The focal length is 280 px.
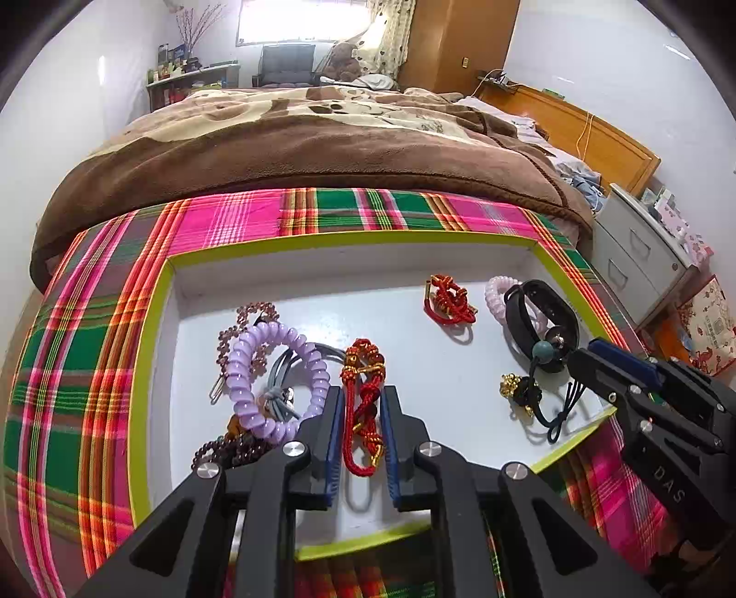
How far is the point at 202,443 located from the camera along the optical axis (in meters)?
0.11

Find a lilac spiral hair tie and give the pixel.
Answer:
(281, 382)

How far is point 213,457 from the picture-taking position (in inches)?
3.85

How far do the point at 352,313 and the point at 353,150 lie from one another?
507mm

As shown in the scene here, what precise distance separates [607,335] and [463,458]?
0.17 metres

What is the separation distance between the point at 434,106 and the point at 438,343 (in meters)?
1.26

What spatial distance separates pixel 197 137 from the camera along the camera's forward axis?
44.0cm

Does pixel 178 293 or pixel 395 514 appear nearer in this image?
pixel 395 514

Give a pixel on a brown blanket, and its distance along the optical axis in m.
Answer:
(322,143), 0.513 m

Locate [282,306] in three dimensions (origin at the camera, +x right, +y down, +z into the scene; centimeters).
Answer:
(-4.9, -0.9, 16.2)

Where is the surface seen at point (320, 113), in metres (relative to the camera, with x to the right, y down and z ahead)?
(-0.134, -0.633, 0.681)

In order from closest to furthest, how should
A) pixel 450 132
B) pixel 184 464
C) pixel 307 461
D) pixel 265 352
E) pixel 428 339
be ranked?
pixel 307 461, pixel 184 464, pixel 265 352, pixel 428 339, pixel 450 132

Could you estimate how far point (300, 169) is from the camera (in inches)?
18.83

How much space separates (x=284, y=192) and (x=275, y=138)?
1.290ft

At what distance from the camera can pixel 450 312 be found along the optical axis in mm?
168

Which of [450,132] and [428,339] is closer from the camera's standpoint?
[428,339]

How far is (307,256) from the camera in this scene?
0.17 meters

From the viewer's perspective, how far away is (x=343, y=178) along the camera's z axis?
0.50 meters

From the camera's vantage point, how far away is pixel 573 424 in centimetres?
13.8
